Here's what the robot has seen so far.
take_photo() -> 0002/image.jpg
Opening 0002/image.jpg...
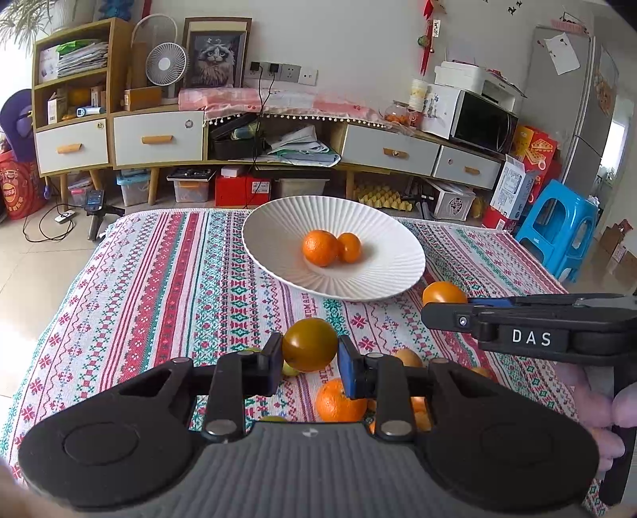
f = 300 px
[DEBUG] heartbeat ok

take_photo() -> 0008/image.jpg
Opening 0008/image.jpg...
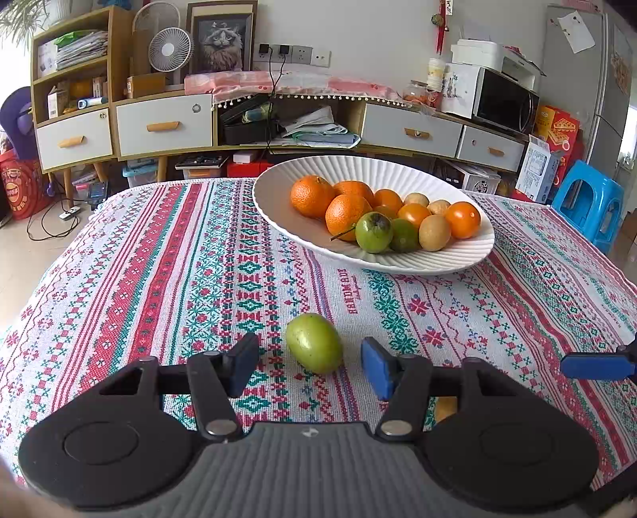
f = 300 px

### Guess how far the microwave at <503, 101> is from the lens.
about 81.9 cm

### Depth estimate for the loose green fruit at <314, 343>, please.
about 12.2 cm

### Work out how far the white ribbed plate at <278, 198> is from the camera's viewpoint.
about 20.7 cm

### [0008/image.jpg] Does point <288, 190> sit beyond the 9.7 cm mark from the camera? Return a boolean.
true

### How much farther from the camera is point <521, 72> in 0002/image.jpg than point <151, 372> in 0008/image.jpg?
95.1 cm

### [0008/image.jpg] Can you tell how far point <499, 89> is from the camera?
about 78.3 cm

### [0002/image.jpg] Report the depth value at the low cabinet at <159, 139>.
about 76.6 cm

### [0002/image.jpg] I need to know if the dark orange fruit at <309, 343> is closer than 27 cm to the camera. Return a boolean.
true

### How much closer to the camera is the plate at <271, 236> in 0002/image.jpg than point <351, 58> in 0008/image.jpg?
59.6 cm

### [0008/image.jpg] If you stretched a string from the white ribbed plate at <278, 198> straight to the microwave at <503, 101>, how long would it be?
about 115.8 cm

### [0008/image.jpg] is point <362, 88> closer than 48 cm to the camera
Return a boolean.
false

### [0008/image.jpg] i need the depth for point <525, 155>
about 99.3 cm

